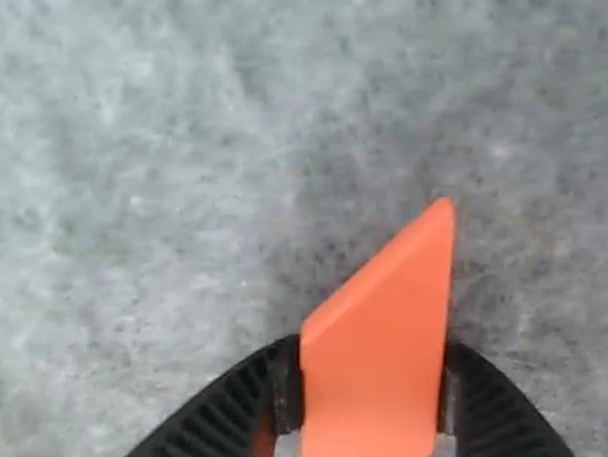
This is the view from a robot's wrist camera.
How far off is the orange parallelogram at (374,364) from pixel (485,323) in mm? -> 24mm
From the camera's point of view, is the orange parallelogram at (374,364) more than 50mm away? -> Yes
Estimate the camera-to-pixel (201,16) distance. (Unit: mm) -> 106mm
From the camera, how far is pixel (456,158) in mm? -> 108mm
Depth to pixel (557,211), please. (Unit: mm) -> 110mm
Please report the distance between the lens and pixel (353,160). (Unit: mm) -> 110mm
